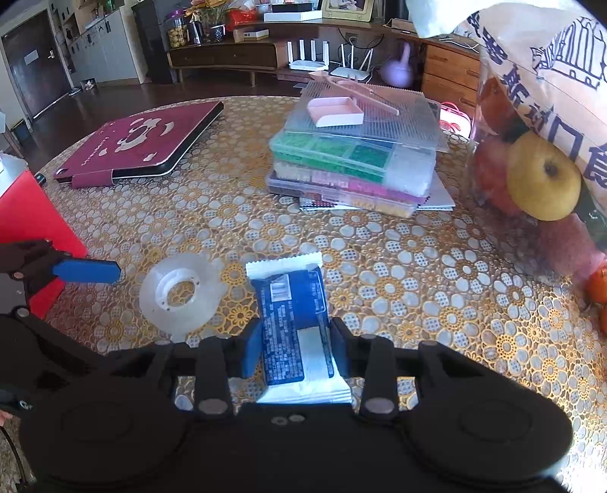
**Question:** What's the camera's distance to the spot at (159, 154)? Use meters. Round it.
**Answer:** 0.27 meters.

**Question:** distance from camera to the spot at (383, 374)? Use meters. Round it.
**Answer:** 0.07 meters.

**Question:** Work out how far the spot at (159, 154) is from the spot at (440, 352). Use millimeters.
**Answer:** 312 millimeters.

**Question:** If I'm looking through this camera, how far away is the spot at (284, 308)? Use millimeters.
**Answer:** 152 millimeters.

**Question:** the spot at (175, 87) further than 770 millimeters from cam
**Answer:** Yes.

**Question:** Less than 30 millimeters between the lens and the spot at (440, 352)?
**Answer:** No.

